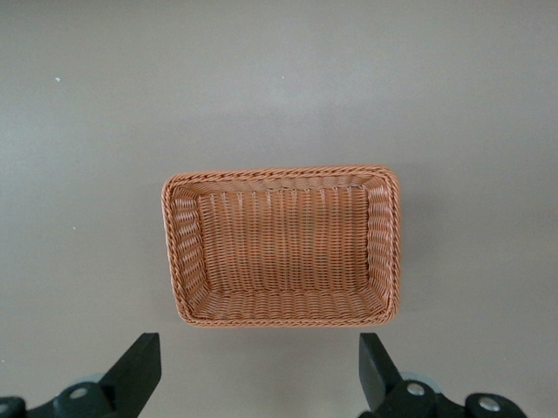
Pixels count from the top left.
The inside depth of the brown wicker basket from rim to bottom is 0.056 meters.
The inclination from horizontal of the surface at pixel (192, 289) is 63 deg.
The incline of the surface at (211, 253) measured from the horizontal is 1 deg.
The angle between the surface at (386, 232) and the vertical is 21 deg.
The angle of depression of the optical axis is 79 deg.
